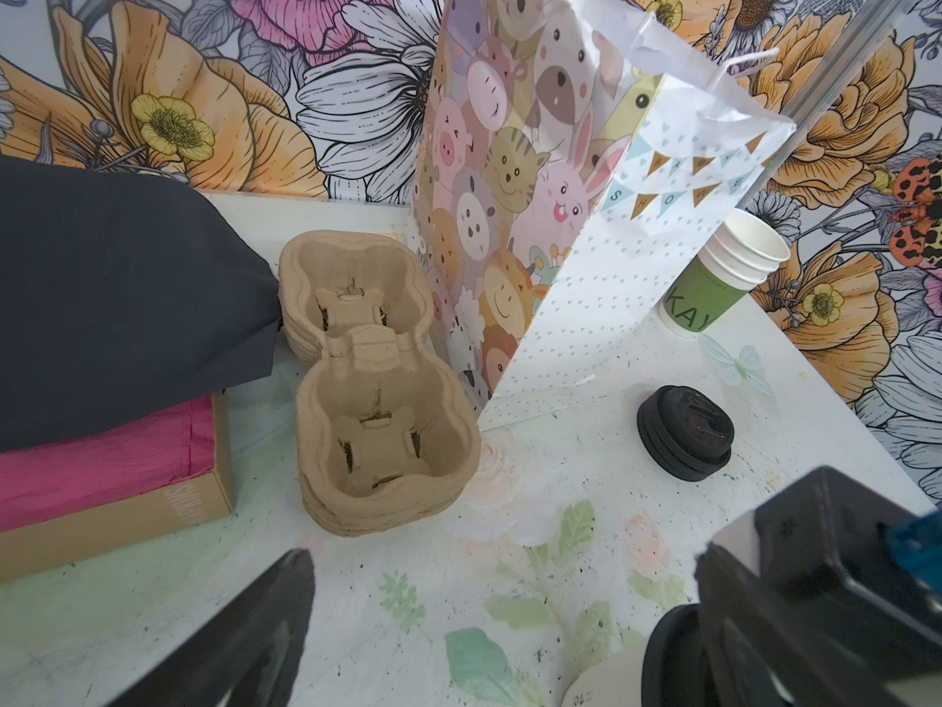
How far forward is the black cloth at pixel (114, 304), measured from the fingertips along where the gripper points? Answer: 181 mm from the fingertips.
How much approach distance remains between the fingertips and the bag at pixel (595, 150)? Answer: The bag at pixel (595, 150): 143 mm.
Could you tell me the side and height adjustment to line the gripper up with the bag at pixel (595, 150)? Answer: Move 43 mm right and 79 mm up.
gripper has to go right for the black cloth? (Y/N) Answer: N
